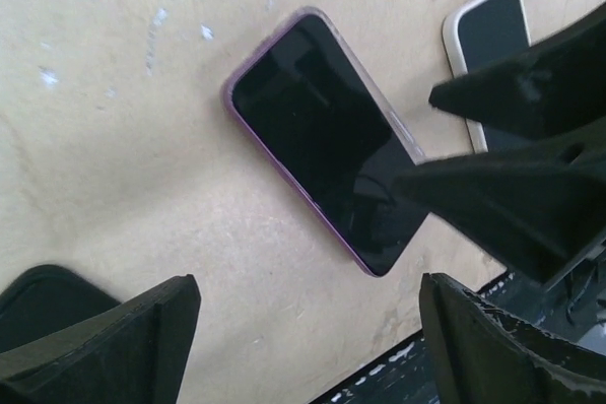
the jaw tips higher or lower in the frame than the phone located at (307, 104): Lower.
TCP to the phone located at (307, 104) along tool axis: 10.8 cm.
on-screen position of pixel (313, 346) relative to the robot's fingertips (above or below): Below.
